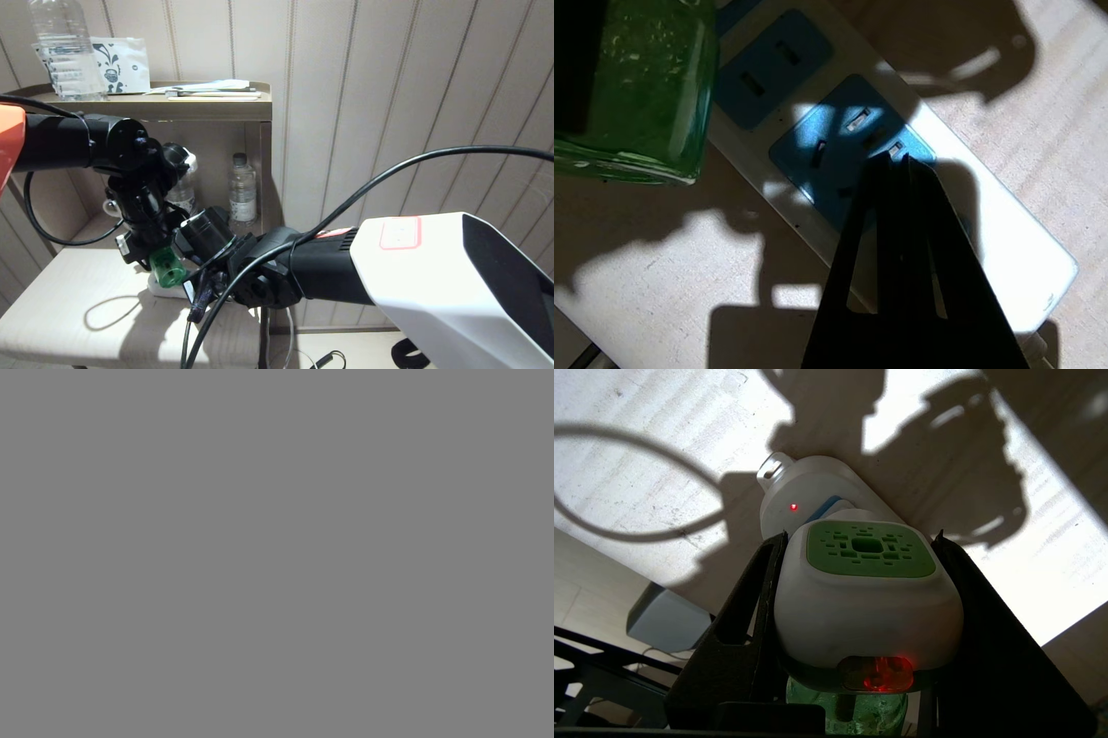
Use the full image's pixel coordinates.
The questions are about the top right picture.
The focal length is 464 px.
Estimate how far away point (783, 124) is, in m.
0.132
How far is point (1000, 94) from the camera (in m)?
0.175
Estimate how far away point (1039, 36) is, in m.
0.175
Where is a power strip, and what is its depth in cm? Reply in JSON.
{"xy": [1011, 245], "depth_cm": 12.9}
